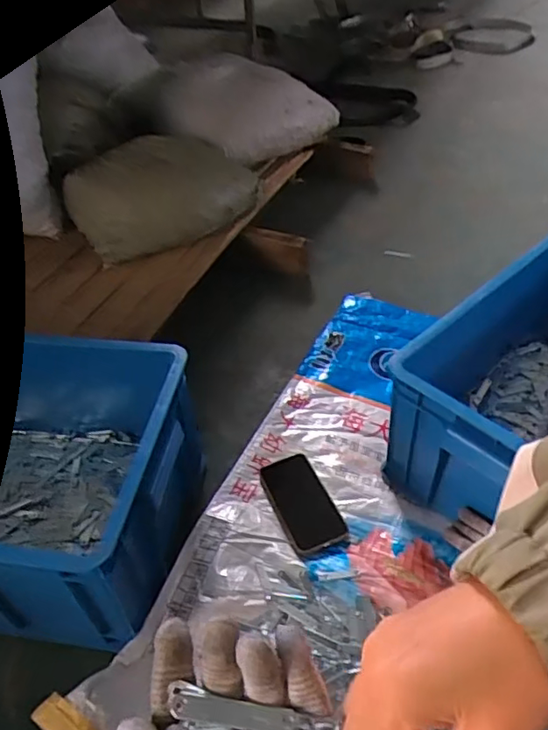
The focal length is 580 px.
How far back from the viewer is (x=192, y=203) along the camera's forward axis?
43.13 inches

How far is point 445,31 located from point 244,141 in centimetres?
154.9

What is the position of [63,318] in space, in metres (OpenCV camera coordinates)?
(-0.356, -0.079, 0.982)

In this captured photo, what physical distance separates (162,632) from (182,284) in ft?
2.804

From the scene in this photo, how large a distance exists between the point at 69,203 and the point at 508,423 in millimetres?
912

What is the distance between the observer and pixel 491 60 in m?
2.154

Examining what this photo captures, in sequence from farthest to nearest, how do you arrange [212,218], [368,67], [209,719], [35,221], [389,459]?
[368,67], [35,221], [212,218], [389,459], [209,719]

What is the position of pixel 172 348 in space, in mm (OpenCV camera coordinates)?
(-126, -20, 723)

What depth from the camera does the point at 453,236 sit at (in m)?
1.406

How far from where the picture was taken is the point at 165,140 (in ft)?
3.994

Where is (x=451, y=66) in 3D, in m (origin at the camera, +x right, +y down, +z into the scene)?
(0.627, -1.057, 2.052)

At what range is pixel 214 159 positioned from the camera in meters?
1.208

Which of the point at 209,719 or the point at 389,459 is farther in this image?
the point at 389,459

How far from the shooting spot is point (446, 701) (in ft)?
0.665

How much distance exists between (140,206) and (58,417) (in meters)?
0.419

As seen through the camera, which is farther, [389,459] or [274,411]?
[274,411]

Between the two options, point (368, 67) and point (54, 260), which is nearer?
point (54, 260)

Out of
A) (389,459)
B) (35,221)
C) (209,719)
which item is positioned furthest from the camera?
(35,221)

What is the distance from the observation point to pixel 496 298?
31.59 inches

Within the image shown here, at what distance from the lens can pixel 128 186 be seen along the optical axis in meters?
1.055

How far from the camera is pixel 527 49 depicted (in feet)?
7.575

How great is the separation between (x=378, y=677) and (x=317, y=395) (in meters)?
0.723

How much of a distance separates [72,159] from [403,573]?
1.055 meters
